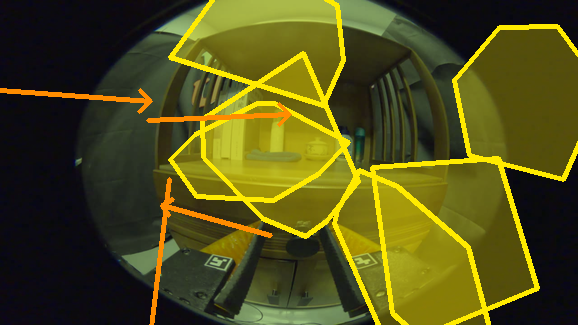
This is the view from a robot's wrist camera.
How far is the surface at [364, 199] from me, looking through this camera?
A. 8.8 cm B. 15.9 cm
B.
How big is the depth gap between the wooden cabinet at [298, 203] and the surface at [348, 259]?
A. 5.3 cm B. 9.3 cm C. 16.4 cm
B.
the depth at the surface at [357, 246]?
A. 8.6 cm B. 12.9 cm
A.
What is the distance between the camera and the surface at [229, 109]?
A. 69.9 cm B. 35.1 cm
B.
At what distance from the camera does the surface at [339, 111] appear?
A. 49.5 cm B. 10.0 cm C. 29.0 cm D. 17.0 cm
A.
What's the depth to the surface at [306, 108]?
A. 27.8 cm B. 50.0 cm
B.
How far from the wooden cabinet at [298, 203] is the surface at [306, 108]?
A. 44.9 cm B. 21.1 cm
A.
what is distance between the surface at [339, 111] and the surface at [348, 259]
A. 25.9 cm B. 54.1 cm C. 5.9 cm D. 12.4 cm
B.
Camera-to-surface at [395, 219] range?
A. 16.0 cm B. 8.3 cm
A.
